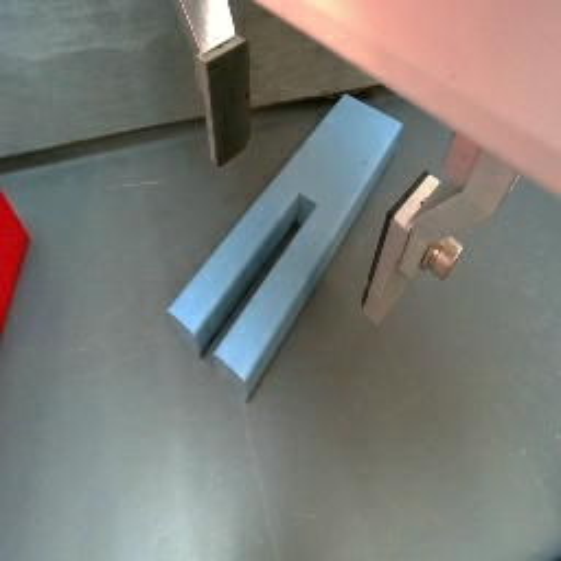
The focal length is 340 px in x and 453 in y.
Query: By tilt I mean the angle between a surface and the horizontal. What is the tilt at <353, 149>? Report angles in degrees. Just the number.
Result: 1
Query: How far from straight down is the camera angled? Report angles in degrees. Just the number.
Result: 37
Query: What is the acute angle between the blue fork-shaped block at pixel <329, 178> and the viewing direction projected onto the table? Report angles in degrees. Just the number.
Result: 31
